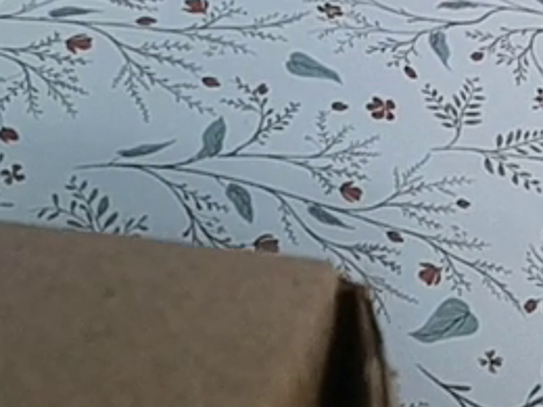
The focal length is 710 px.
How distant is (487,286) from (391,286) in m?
0.049

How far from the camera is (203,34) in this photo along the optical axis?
0.401 metres

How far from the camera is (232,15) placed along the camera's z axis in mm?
412

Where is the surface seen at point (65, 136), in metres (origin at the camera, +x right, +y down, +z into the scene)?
(-0.103, -0.035, 0.349)

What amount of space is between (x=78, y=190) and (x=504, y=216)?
0.212 metres

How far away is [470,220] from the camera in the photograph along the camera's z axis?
348 mm

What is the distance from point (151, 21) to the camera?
40.3 cm

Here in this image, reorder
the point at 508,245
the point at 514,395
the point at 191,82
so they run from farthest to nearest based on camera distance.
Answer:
the point at 191,82 → the point at 508,245 → the point at 514,395

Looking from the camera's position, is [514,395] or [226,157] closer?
[514,395]

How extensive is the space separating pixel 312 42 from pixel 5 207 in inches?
7.71

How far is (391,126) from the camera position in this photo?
1.232 ft

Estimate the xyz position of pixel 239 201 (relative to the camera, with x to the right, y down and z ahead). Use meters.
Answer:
(-0.015, -0.001, 0.338)

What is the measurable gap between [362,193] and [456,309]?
73 mm

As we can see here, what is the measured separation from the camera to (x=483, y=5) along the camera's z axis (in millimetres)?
448

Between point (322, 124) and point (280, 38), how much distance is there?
0.066 meters

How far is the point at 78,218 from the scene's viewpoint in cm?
32.2

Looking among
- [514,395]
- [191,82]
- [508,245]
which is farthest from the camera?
[191,82]

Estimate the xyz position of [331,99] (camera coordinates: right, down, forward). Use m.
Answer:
(0.033, -0.056, 0.382)

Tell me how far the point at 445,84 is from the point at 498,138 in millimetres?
44

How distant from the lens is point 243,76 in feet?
1.261

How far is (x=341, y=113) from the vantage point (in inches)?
14.83

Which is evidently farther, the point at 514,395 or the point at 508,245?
the point at 508,245
